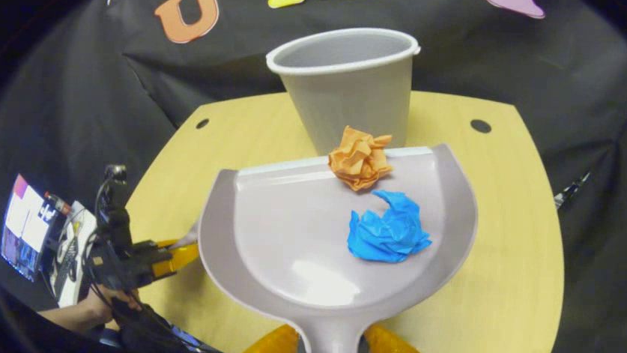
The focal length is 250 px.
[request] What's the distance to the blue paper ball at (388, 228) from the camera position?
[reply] 15 centimetres
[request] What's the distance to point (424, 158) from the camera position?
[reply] 19 centimetres
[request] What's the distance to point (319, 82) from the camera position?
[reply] 30 centimetres
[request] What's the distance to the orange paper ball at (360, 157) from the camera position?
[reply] 18 centimetres
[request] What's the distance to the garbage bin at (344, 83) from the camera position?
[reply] 29 centimetres
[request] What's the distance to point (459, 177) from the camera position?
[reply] 15 centimetres
